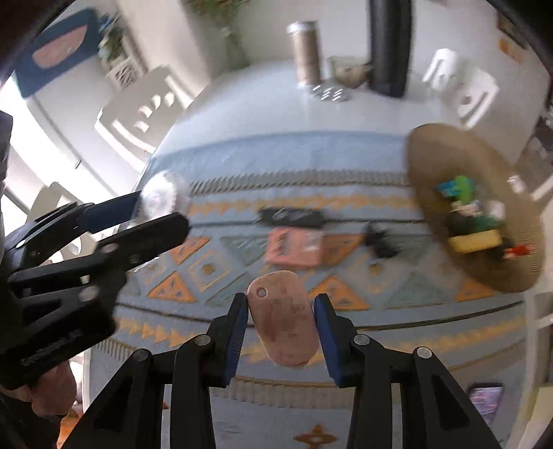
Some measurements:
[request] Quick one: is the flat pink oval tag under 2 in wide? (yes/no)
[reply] yes
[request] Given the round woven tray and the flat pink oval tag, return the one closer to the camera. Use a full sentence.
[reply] Depth-wise, of the round woven tray and the flat pink oval tag, the nearer is the flat pink oval tag.
